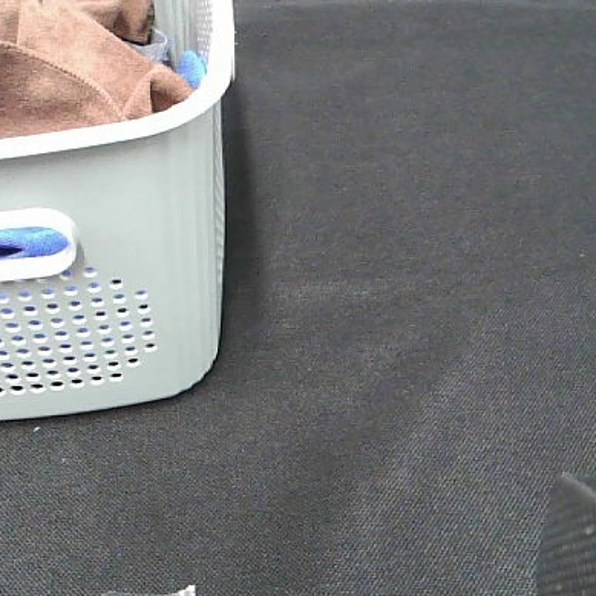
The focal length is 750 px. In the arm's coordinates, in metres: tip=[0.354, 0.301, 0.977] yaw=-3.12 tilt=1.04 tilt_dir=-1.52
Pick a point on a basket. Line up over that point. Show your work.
Basket: at (170, 201)
Spot straight below the gripper: below the image
Offset right in the image ~ -0.033 m
Offset up in the image ~ 0.192 m
Image right, in the arm's axes = (cos(yaw), sin(yaw)) = (cos(-3.12), sin(-3.12)) = (-1.000, -0.022)
Image up, in the arm's axes = (-sin(yaw), cos(yaw)) = (0.022, -1.000)
Move = offset right * image right + offset up * image up = -0.033 * (-1.000, -0.022) + 0.192 * (0.022, -1.000) = (0.037, -0.191) m
Target = tip + move = (0.354, 0.301) + (0.037, -0.191) = (0.391, 0.110) m
Length of the move = sqrt(0.037**2 + (-0.191)**2) = 0.195 m
Lined up before moving (within 0.02 m)? 0.195 >= 0.02, so no
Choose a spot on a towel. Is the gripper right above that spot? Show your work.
Towel: at (17, 78)
Spot straight below the gripper: below the image
Offset right in the image ~ -0.135 m
Offset up in the image ~ 0.343 m
Image right, in the arm's axes = (cos(yaw), sin(yaw)) = (cos(-3.12), sin(-3.12)) = (-1.000, -0.022)
Image up, in the arm's axes = (-sin(yaw), cos(yaw)) = (0.022, -1.000)
Move = offset right * image right + offset up * image up = -0.135 * (-1.000, -0.022) + 0.343 * (0.022, -1.000) = (0.143, -0.340) m
Target = tip + move = (0.354, 0.301) + (0.143, -0.340) = (0.497, -0.039) m
Length of the move = sqrt(0.143**2 + (-0.340)**2) = 0.369 m
Lined up (within 0.02 m)? 0.369 >= 0.02, so no
